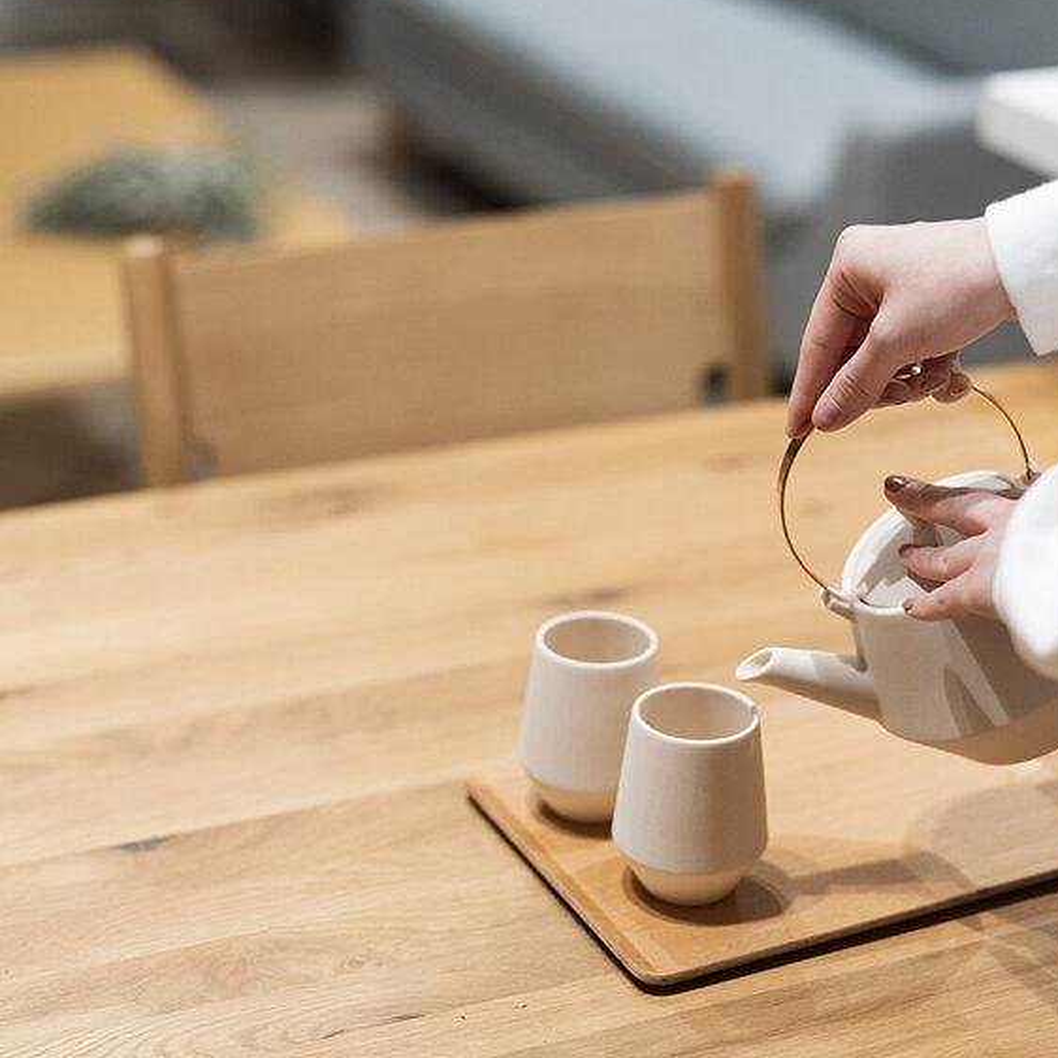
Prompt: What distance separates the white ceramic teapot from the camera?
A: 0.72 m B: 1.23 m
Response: B

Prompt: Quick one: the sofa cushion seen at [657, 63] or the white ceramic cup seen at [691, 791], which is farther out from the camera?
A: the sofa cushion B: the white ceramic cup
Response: A

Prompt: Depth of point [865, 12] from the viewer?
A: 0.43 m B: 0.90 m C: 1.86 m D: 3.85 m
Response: D

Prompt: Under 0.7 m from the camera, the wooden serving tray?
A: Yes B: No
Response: B

